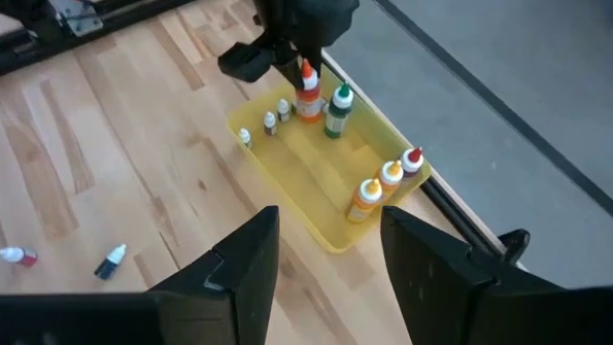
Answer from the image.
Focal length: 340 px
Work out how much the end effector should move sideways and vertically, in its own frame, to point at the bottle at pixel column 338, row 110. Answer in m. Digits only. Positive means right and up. 0.038, -0.040
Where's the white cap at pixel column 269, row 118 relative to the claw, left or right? left
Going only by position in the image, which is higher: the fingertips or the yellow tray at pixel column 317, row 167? the yellow tray at pixel column 317, row 167
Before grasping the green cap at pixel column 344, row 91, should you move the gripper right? yes
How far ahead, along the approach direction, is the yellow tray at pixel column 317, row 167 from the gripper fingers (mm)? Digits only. 399
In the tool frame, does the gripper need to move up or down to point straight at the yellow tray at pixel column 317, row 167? down
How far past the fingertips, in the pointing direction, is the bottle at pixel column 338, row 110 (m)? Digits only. 0.388
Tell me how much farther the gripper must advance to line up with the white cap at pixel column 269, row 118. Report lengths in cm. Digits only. 41.4
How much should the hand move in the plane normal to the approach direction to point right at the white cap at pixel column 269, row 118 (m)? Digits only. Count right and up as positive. -0.065, -0.059
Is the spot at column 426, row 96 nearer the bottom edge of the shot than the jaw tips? no
